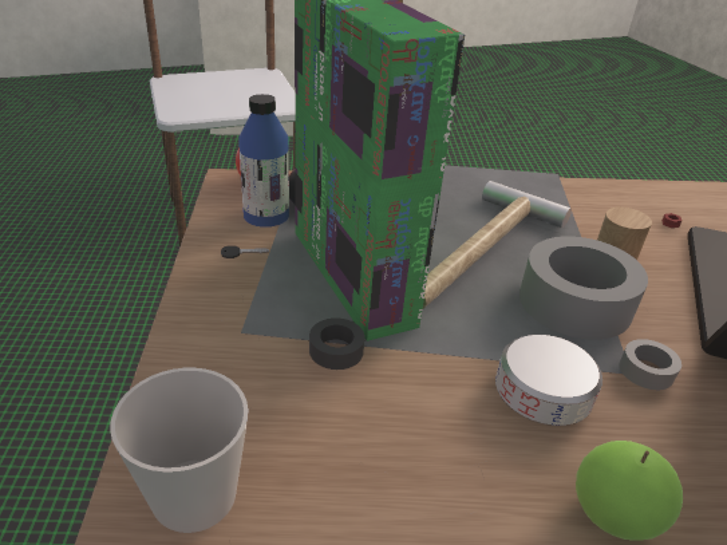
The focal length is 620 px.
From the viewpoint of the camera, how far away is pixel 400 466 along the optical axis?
49.4 centimetres

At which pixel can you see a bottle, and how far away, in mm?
[264,165], 723 mm

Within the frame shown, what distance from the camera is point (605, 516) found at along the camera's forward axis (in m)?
0.434

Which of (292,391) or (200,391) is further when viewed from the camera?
(292,391)

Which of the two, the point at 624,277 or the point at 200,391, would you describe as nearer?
the point at 200,391

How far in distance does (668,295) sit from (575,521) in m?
0.338

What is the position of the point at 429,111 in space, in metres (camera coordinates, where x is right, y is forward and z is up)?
(0.050, 0.492, 0.124)

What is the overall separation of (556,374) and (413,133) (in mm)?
237

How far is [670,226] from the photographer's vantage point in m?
0.827

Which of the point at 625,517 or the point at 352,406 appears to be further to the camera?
the point at 352,406

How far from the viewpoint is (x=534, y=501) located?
478mm

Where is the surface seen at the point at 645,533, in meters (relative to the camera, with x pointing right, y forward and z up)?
(0.189, 0.429, -0.176)

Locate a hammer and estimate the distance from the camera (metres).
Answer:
(493,233), 0.746 metres

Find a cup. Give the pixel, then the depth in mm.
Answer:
(184, 435), 465 mm

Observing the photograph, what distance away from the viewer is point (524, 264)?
739 mm

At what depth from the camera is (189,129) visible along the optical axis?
69.07 inches

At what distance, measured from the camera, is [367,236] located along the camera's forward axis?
0.558m

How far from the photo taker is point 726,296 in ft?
2.268

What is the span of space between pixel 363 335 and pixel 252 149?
0.881ft

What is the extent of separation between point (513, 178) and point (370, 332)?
1.379ft
